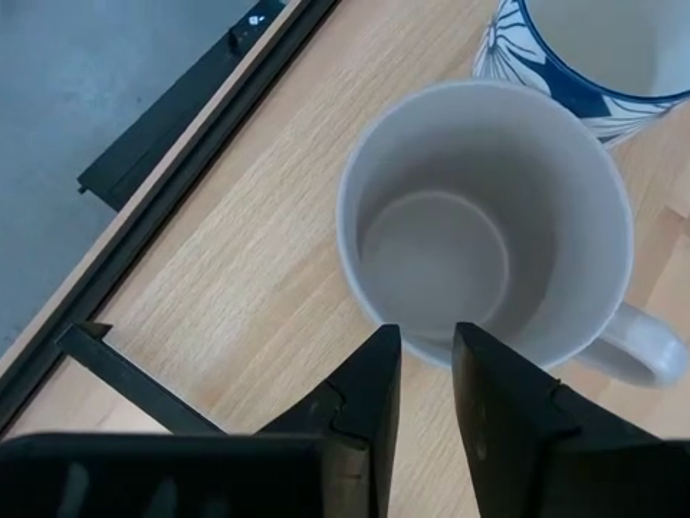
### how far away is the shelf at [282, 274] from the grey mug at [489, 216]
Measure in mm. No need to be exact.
Estimated: 109 mm.

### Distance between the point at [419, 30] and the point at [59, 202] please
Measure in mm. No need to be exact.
It's about 1207 mm.

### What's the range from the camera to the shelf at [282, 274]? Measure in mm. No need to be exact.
Maybe 237 mm.

